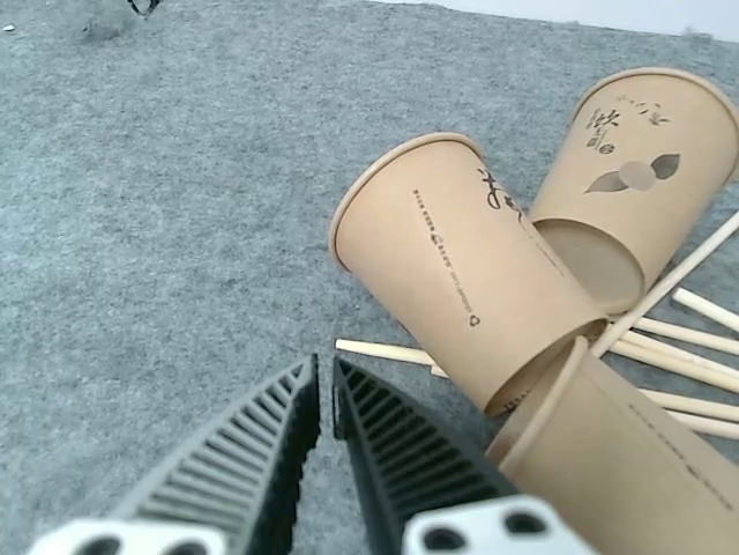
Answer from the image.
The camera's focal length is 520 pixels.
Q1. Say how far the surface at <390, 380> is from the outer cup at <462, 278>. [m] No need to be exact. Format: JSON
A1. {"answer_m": 0.06}

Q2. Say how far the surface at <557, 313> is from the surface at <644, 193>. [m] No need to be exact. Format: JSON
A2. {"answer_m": 0.07}

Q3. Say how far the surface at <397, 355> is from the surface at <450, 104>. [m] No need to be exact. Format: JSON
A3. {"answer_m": 0.18}

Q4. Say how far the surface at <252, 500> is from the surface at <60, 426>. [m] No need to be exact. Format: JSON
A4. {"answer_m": 0.15}

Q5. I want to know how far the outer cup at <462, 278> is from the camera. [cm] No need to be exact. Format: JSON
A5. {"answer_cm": 17}

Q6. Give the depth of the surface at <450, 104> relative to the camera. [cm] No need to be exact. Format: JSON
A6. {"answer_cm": 32}

